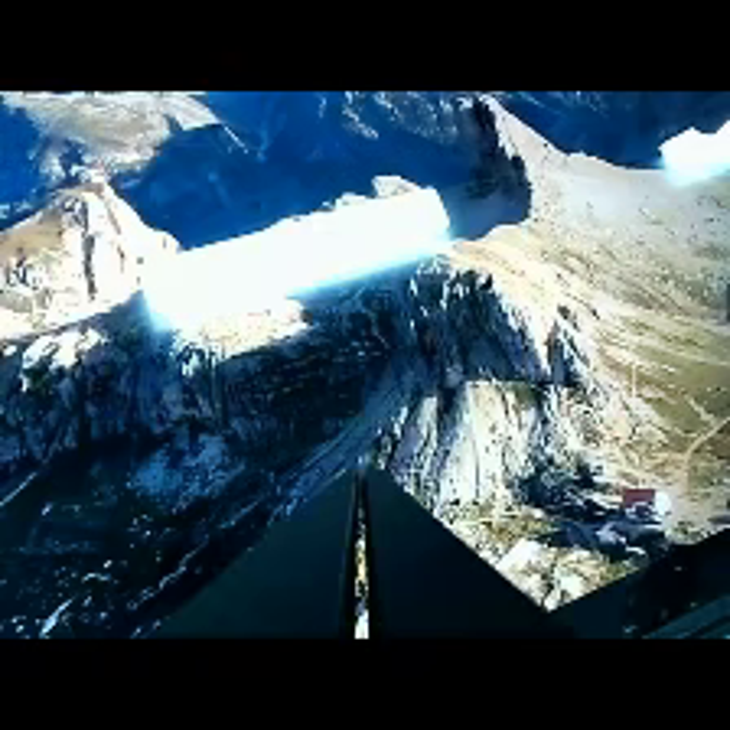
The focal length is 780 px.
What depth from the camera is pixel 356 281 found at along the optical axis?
1.703ft

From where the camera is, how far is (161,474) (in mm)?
464

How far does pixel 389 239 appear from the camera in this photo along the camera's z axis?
0.532 m

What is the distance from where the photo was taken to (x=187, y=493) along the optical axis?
464 mm

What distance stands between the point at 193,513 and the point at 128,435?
6.1cm

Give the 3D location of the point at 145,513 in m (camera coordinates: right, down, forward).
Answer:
(-0.115, 0.078, 0.456)

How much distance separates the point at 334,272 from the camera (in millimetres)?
518

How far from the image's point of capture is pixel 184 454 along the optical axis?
18.48 inches

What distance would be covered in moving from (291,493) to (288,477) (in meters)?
0.010

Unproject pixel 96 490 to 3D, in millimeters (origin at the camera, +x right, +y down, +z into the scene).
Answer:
(-142, 65, 454)

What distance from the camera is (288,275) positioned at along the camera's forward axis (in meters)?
0.509

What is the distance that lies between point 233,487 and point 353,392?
0.319 feet

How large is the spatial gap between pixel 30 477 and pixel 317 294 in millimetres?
207

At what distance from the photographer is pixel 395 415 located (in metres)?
0.503

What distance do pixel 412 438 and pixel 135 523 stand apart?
0.178 meters

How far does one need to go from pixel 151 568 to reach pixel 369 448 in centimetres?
15.0

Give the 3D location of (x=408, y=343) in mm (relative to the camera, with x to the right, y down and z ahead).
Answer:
(44, -23, 518)

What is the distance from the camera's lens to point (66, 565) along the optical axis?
441mm
